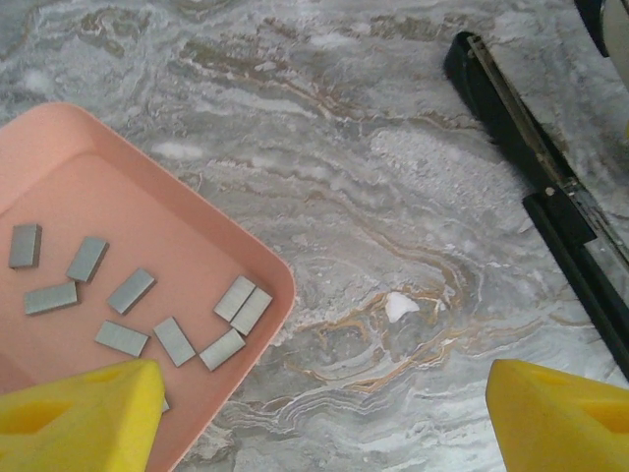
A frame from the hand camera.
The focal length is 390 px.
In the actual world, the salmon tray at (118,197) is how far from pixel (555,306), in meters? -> approx. 0.297 meters
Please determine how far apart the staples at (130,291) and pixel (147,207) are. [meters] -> approx. 0.055 meters
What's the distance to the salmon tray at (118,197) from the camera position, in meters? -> approx. 0.242 meters
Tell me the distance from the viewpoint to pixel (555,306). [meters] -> approx. 0.260 meters
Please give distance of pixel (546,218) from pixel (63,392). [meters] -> approx. 0.294 meters
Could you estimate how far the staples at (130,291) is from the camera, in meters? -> approx. 0.220 meters
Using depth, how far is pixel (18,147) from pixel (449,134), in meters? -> approx. 0.284 meters
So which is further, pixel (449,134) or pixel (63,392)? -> pixel (449,134)
